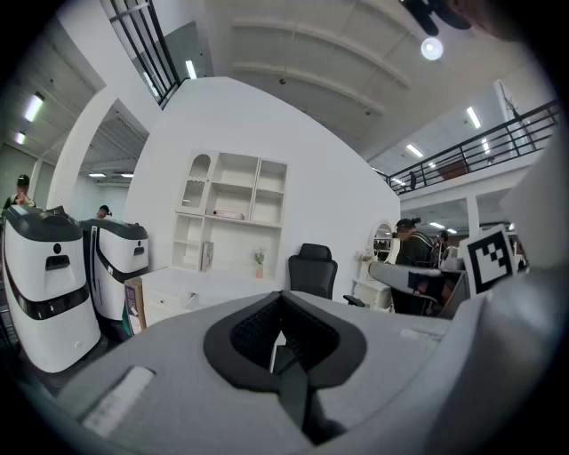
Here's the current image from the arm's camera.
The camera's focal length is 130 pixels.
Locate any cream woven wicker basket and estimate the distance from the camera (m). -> The camera can't see the cream woven wicker basket from here.
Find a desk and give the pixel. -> [200, 284]
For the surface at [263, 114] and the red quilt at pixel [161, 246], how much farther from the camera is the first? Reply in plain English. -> I can't spot any red quilt.
